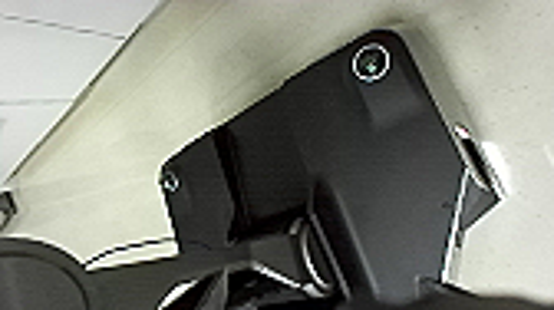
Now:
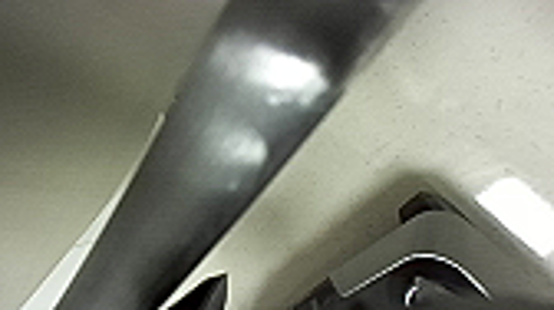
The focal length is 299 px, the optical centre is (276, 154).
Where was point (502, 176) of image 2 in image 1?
[471, 34]
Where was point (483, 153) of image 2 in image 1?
[464, 11]
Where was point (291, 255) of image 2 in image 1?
[275, 83]
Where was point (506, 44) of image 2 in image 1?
out of view
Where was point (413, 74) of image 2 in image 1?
out of view
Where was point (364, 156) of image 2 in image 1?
[366, 0]
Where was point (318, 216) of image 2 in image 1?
[308, 50]
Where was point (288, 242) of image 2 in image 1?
[276, 70]
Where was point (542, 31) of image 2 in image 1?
out of view
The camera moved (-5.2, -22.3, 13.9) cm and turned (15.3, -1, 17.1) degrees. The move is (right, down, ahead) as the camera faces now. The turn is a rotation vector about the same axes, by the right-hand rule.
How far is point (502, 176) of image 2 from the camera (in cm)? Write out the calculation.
In image 1: (471, 34)
Lens distortion: small
With the camera's turn undone = (471, 34) rotated by (-15.3, 1, -17.1) degrees = (431, 70)
Shift in y = 70 - 176 = -106 px
Pixels from centre = 70 - 154 = -84 px
Depth = (focal length * move down - pixels from centre * move ahead) / shift = (299 * (-22.3) - (-84) * 13.9) / (-106) = (-6667.7 - (-1167.6)) / (-106) = -5500.1 / (-106) = 51.9 cm
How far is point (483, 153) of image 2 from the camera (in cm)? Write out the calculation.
In image 1: (464, 11)
Lens distortion: small
With the camera's turn undone = (464, 11) rotated by (-15.3, 1, -17.1) degrees = (417, 55)
Shift in y = 55 - 153 = -98 px
Pixels from centre = 55 - 154 = -99 px
Depth = (focal length * move down - pixels from centre * move ahead) / shift = (299 * (-22.3) - (-99) * 13.9) / (-98) = (-6667.7 - (-1376.1)) / (-98) = -5291.6 / (-98) = 54.0 cm
